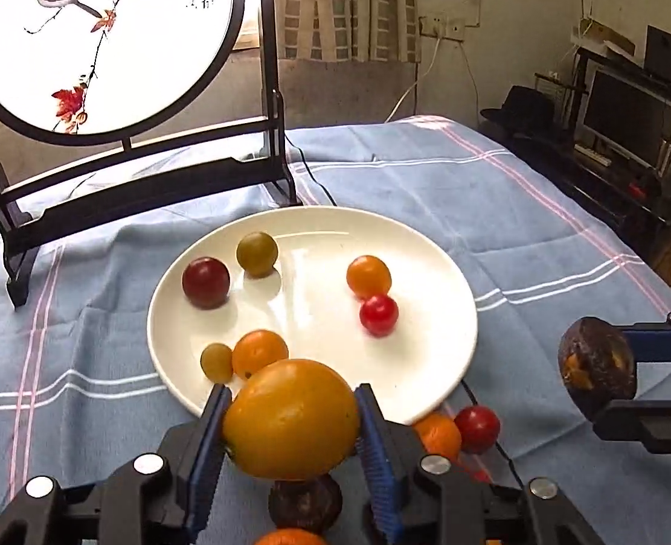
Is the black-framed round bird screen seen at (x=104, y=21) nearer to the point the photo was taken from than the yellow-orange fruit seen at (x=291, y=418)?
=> no
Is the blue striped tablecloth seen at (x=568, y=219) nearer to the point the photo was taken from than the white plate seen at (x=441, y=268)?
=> no
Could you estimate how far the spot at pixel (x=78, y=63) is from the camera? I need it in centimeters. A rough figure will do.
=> 26
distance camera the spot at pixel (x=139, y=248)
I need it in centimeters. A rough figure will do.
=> 37
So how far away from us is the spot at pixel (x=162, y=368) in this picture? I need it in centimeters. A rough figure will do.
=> 22
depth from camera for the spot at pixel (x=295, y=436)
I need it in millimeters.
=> 88
